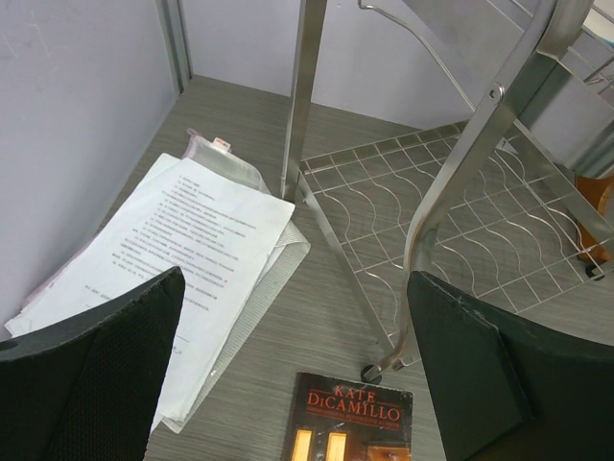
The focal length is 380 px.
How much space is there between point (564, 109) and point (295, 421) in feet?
1.187

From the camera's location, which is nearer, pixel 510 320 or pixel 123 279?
pixel 510 320

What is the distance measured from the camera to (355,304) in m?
0.478

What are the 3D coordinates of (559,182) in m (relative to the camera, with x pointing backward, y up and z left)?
(-0.548, 0.073, -0.370)

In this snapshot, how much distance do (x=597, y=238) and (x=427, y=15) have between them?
18.85 inches

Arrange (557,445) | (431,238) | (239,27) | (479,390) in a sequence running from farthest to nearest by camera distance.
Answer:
(239,27), (431,238), (479,390), (557,445)

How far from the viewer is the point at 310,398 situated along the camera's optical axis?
402 millimetres

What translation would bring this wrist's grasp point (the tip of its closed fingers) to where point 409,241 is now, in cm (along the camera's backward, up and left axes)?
(-10.9, 1.2, -7.3)

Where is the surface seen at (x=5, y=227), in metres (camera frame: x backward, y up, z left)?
(-0.376, 0.005, 0.306)

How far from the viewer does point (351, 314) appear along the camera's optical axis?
1.547 ft

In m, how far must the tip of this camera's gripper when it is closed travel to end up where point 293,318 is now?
0.323

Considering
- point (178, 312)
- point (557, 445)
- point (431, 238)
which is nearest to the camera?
point (557, 445)

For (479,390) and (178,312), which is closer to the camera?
(479,390)

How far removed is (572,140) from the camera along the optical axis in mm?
156

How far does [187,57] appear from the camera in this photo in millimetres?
634

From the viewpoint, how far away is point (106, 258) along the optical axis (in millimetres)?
468

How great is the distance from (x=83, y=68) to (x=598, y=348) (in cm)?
51.5

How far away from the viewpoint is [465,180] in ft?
0.673

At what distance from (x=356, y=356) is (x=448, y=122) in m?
0.436

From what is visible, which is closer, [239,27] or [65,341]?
[65,341]

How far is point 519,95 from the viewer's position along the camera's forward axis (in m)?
0.160

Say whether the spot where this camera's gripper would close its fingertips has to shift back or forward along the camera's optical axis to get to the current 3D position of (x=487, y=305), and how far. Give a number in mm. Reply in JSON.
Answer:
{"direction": "back", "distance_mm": 43}

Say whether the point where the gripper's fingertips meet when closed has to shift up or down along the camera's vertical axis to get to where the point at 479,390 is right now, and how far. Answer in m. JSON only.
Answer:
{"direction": "down", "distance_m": 0.021}

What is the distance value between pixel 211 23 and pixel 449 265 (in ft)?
1.671

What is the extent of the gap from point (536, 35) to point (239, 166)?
45.8 cm

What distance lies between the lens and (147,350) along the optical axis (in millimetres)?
114

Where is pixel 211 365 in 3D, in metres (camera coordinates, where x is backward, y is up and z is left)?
(-0.417, -0.148, 0.107)
